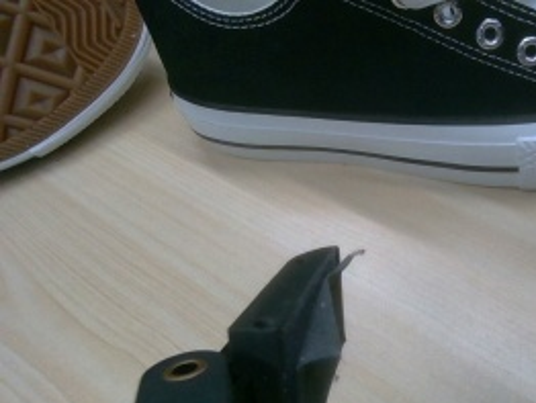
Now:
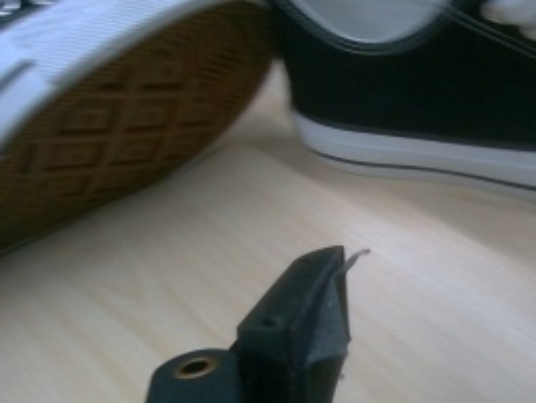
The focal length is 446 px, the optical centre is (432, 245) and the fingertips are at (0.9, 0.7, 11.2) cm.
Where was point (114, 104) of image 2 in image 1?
out of view
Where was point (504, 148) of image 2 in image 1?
[388, 122]
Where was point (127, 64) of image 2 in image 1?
out of view
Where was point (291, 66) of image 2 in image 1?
[161, 45]
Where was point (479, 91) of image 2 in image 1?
[356, 63]
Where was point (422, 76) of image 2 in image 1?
[297, 50]
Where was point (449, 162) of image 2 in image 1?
[336, 140]
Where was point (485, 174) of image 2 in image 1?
[375, 151]
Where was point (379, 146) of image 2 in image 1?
[265, 127]
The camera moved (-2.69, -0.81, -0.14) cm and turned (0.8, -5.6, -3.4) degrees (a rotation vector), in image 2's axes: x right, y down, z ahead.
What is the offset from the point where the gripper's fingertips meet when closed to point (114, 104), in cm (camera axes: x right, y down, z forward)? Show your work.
Same point in image 1: out of view, so can't triangulate
Depth by eye ≈ 18.4 cm
Right of the camera ≈ -13.3 cm
Down from the camera ≈ -5.9 cm
Offset = (right, down, depth) − fingertips = (-13.3, -5.9, 18.4) − (0.9, 0.7, 11.2) = (-14.2, -6.6, 7.2) cm
Between the fingers? no
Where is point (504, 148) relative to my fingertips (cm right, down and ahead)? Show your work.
Same point in image 1: (388, 122)
Lens distortion: small
Without the rotation = (388, 122) rotated by (-0.8, 5.6, 3.4) degrees = (439, 128)
Shift in x = 439 − 504 = -65 px
Pixels from centre = 439 − 432 = 7 px
Depth = (focal length × move right − pixels from centre × move ahead) / shift = (446 × (-2.69) − 7 × (-0.14)) / (-65) = (-1199.74 − (-0.98)) / (-65) = -1198.76 / (-65) = 18.4 cm
Right of the camera = (x − centre x) × depth / focal length = (504 − 432) × 18.4 / 446 = 3.0 cm
Down from the camera = (y − centre y) × depth / focal length = (148 − 245) × 18.4 / 446 = -4.0 cm
Offset = (right, down, depth) − fingertips = (3.0, -4.0, 18.4) − (0.9, 0.7, 11.2) = (2.1, -4.7, 7.2) cm
Between the fingers? no
